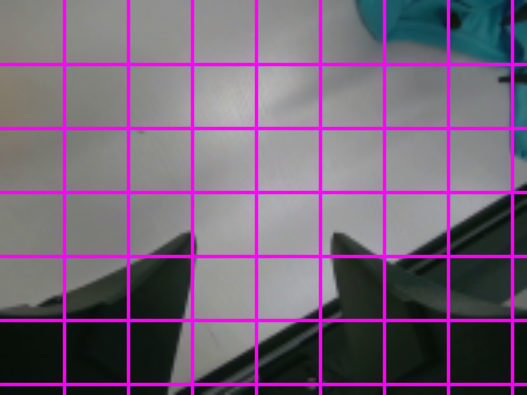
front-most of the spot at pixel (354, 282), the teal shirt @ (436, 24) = spot at pixel (354, 282)
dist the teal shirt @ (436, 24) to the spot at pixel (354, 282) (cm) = 34
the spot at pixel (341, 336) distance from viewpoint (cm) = 41
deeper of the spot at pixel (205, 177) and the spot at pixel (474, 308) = spot at pixel (205, 177)
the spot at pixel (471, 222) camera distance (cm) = 43
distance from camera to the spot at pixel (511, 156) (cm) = 41
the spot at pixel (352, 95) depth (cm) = 33
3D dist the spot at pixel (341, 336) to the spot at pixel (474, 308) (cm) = 38
